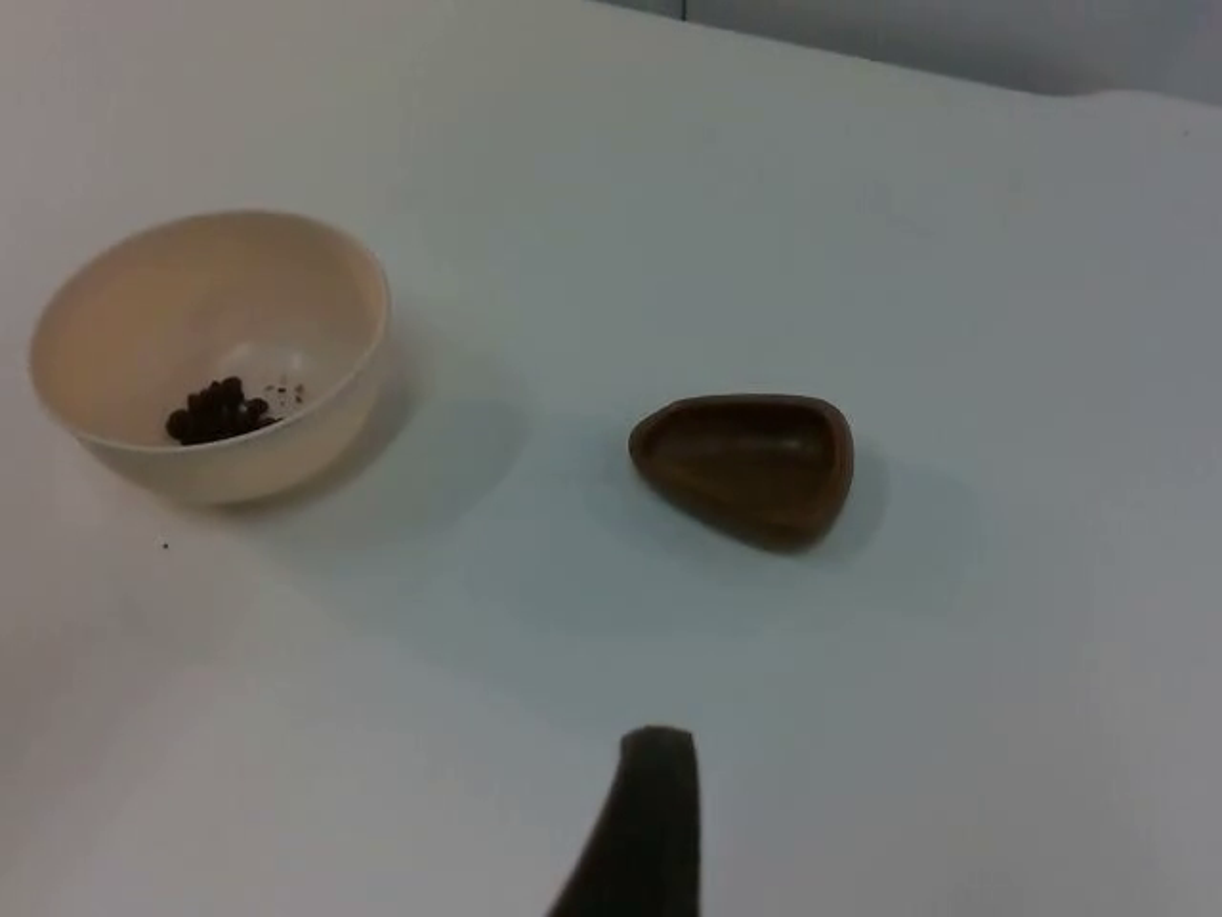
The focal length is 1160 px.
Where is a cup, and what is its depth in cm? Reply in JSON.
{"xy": [745, 465], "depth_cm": 49.8}
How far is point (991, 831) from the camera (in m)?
0.401
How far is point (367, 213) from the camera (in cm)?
63.5
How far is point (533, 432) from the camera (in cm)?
52.7
